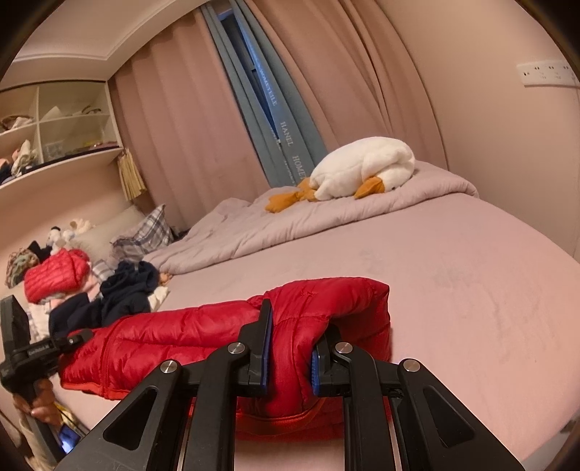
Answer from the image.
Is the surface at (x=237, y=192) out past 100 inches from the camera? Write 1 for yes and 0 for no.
0

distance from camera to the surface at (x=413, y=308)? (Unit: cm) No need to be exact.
34

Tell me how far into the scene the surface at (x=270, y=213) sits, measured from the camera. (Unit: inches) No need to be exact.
45

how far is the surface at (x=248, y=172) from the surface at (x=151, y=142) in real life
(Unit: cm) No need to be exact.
89

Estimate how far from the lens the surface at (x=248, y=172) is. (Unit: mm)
1490

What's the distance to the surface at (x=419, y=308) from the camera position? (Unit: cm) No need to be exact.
34

